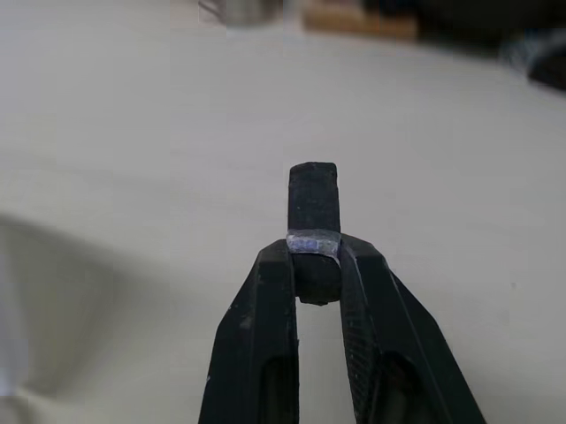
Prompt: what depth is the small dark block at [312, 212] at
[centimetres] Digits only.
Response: 9.8

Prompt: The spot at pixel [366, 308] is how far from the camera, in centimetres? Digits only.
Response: 6.7

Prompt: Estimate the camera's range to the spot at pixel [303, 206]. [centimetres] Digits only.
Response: 9.9

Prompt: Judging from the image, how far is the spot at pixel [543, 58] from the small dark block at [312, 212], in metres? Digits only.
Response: 0.340

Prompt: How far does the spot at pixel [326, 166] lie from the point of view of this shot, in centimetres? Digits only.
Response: 10.9

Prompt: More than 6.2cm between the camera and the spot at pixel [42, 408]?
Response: Yes

